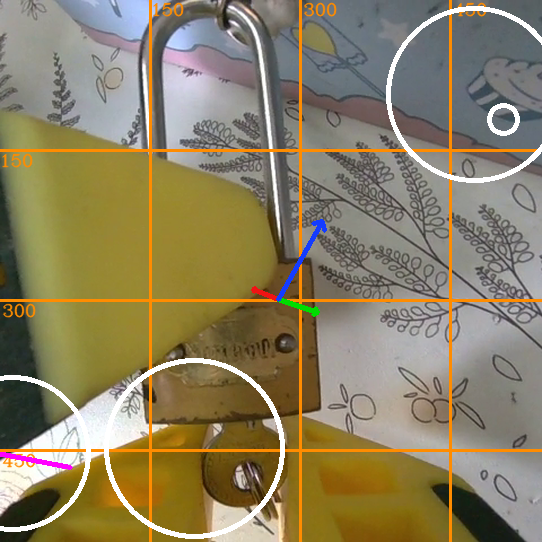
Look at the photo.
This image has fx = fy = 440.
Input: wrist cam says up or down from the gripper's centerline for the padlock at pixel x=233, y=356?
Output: Up
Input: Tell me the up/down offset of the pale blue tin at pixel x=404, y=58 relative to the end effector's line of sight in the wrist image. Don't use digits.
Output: Up by seven centimetres
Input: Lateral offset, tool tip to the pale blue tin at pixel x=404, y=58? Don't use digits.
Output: Right by three centimetres
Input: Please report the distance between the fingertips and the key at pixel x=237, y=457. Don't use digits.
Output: Two centimetres
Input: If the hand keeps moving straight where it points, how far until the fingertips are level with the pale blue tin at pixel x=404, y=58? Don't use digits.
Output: Three centimetres
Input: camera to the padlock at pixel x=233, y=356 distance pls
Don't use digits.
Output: Seven centimetres
